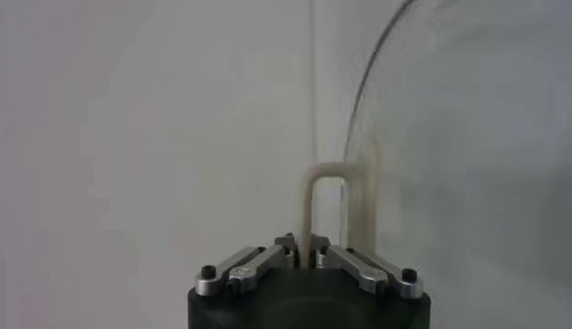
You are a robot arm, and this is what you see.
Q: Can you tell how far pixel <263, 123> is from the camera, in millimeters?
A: 561 mm
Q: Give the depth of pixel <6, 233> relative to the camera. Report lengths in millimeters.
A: 517 mm
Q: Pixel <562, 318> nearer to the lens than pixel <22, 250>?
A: yes
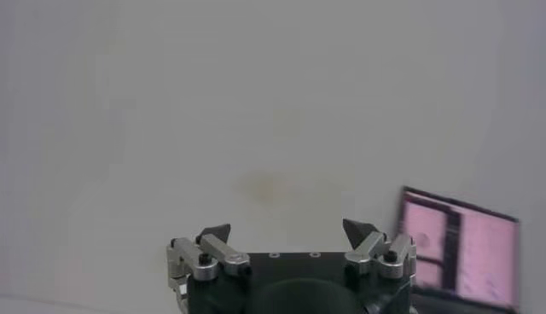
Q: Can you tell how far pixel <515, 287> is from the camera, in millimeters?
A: 716 mm
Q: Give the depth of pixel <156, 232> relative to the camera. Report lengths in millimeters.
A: 592 mm
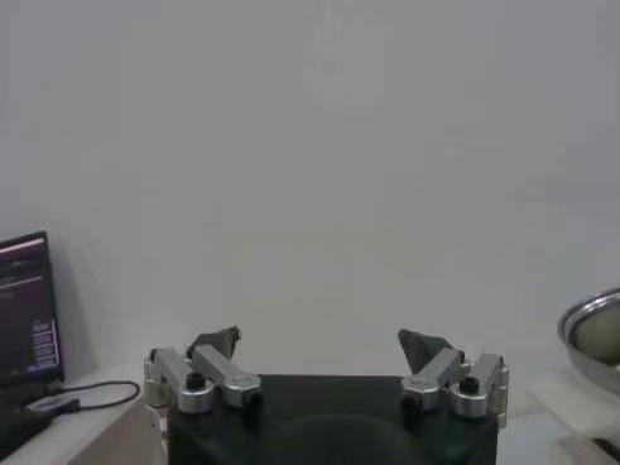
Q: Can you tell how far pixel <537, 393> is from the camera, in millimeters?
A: 322 mm
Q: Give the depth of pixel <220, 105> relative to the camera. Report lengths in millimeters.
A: 662 mm
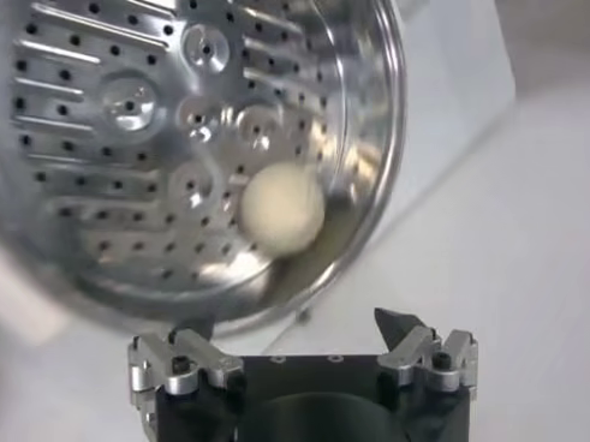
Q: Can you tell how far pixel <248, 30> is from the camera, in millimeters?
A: 318 mm
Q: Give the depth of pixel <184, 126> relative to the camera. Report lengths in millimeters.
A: 303 mm
